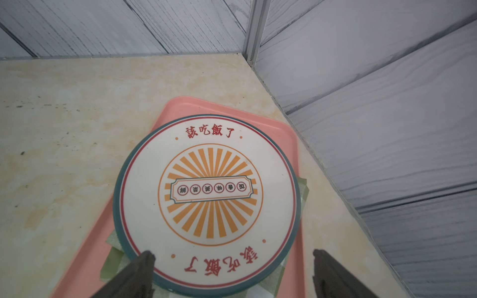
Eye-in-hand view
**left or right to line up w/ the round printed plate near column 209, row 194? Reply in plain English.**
Aligning the TCP with the round printed plate near column 209, row 194 requires a shift to the left.

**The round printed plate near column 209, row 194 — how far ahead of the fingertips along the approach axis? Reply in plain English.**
Looking down the gripper's axis, the fingertips are behind the round printed plate near column 209, row 194 by 0.088 meters.

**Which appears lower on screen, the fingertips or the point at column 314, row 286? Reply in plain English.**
The point at column 314, row 286 is lower in the camera image.

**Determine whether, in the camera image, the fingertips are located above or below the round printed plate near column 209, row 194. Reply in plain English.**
The fingertips appear below the round printed plate near column 209, row 194 in the camera image.

